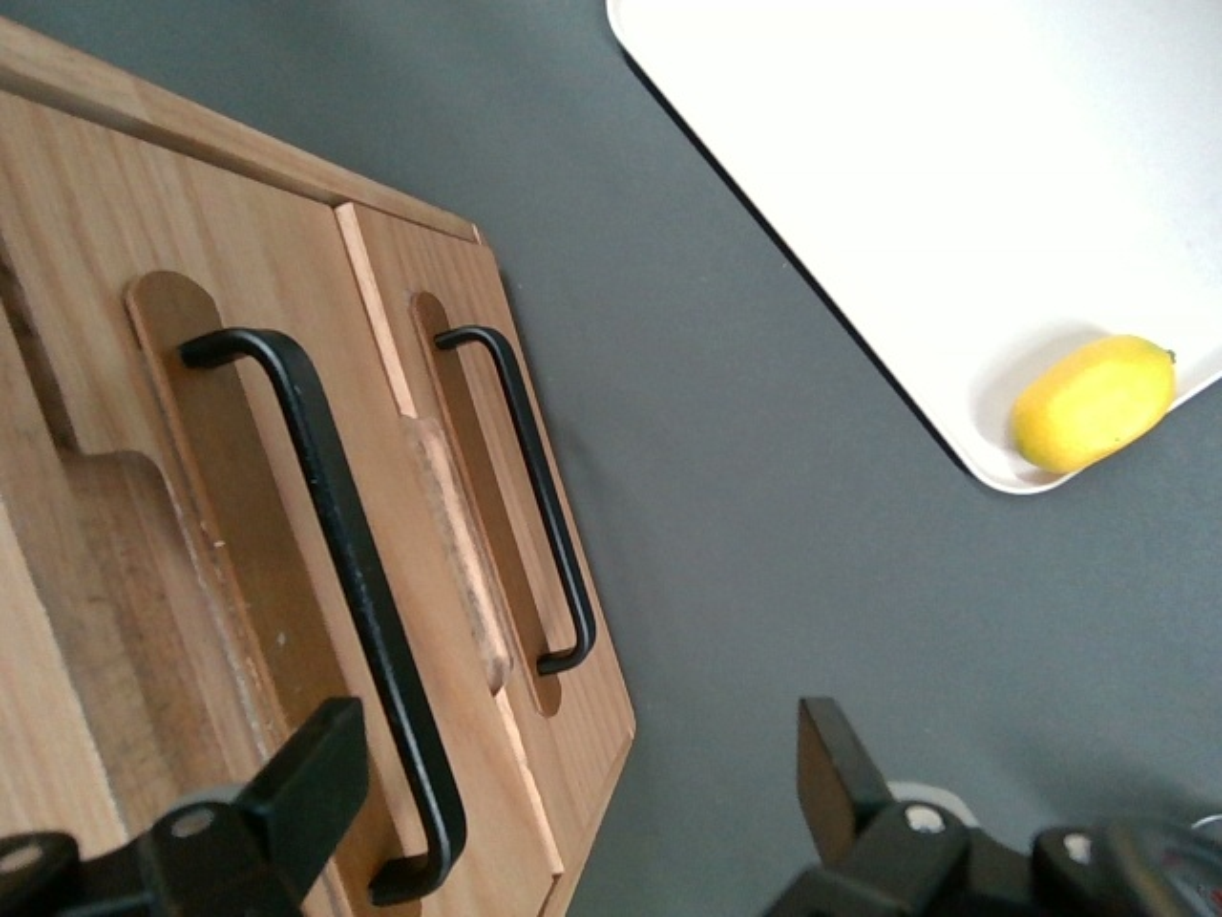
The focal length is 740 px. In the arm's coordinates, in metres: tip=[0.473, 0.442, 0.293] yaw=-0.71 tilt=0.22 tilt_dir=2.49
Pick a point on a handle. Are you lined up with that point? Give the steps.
Handle: at (409, 877)
Spot straight below the gripper: (715, 474)
Error right in the picture ≈ -0.059 m
Error up in the picture ≈ -0.071 m
Picture right, in the arm's axes = (cos(yaw), sin(yaw)) = (cos(-0.71), sin(-0.71)) = (0.758, -0.652)
Picture up, in the arm's axes = (-sin(yaw), cos(yaw)) = (0.652, 0.758)
Move = error right * picture right + error up * picture up = -0.059 * (0.758, -0.652) + (-0.071) * (0.652, 0.758) = (-0.091, -0.015) m
New position = tip + move = (0.473, 0.442) + (-0.091, -0.015) = (0.382, 0.427) m
Distance to move = sqrt((-0.091)^2 + (-0.015)^2) = 0.092 m
Lined up (within 0.02 m)? 0.092 >= 0.02, so no
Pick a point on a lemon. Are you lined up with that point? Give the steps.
Lemon: at (1110, 390)
Spot straight below the gripper: (715, 474)
Error right in the picture ≈ 0.198 m
Error up in the picture ≈ 0.052 m
Picture right, in the arm's axes = (cos(yaw), sin(yaw)) = (cos(-0.71), sin(-0.71)) = (0.758, -0.652)
Picture up, in the arm's axes = (-sin(yaw), cos(yaw)) = (0.652, 0.758)
Move = error right * picture right + error up * picture up = 0.198 * (0.758, -0.652) + 0.052 * (0.652, 0.758) = (0.184, -0.090) m
New position = tip + move = (0.473, 0.442) + (0.184, -0.090) = (0.657, 0.352) m
Distance to move = sqrt(0.184^2 + (-0.090)^2) = 0.205 m
Lined up (within 0.02 m)? 0.205 >= 0.02, so no
